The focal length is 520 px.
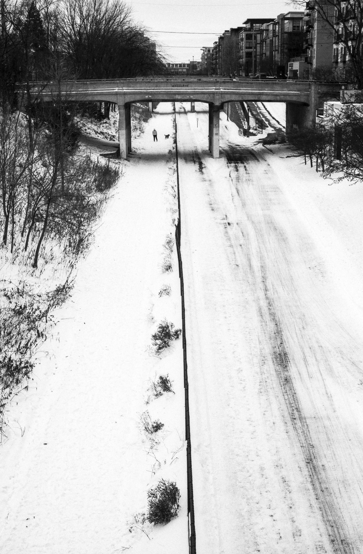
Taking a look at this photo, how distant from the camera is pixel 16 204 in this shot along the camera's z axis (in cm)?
2255

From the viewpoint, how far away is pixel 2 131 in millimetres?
16828

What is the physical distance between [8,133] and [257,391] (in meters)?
11.3

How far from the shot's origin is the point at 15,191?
19016 mm

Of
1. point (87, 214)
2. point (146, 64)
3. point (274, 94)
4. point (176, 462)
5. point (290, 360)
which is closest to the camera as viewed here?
point (176, 462)

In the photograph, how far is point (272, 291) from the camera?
18797 mm

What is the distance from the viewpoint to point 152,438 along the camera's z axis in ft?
35.1

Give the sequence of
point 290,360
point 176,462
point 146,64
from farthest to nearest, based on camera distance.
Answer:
point 146,64 > point 290,360 > point 176,462

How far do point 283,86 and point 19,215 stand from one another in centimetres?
2668

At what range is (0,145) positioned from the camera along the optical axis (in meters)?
17.3

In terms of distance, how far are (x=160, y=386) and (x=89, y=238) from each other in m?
11.4

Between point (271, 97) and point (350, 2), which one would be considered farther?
point (350, 2)

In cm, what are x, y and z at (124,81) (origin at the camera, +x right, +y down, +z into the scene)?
(-429, -1475, 3916)

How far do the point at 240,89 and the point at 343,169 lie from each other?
47.6 ft

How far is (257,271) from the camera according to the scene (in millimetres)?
20703

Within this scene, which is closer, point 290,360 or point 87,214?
point 290,360

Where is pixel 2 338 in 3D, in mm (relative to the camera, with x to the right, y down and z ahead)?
(-4662, 1610, 13555)

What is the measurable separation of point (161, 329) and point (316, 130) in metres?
23.4

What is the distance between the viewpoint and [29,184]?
61.3 ft

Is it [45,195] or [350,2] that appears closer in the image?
[45,195]

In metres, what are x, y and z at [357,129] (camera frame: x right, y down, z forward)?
(8.76, -7.37, 25.95)

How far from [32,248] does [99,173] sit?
14180mm

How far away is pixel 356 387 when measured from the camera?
42.3 feet
